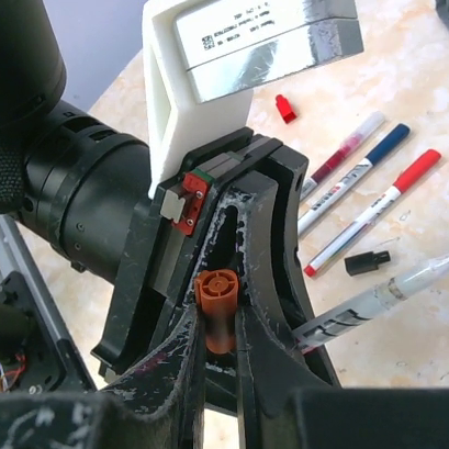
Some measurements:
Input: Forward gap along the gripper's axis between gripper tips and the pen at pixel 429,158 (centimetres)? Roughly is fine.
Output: 20 cm
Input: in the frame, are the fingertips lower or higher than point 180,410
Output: higher
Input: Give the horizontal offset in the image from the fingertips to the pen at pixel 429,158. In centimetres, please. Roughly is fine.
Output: 16 cm to the right
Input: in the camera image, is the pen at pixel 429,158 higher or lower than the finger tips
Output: higher
